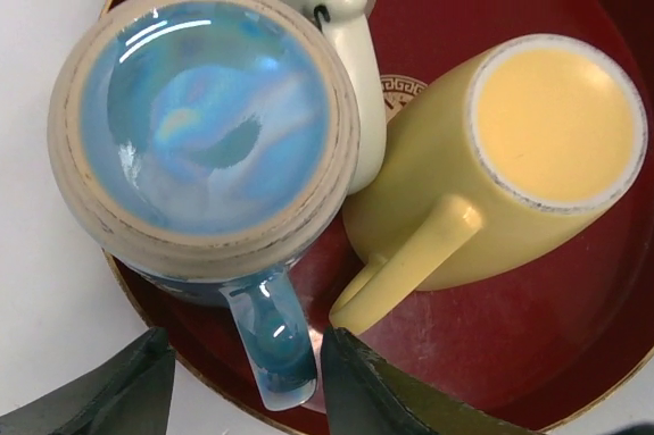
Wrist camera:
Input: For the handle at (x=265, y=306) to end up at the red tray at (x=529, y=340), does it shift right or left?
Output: right
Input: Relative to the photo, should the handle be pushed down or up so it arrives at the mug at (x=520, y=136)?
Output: up
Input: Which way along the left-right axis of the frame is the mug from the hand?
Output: right
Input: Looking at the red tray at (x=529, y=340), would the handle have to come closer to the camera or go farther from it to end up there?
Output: farther
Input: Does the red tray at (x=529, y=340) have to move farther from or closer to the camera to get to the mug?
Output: closer
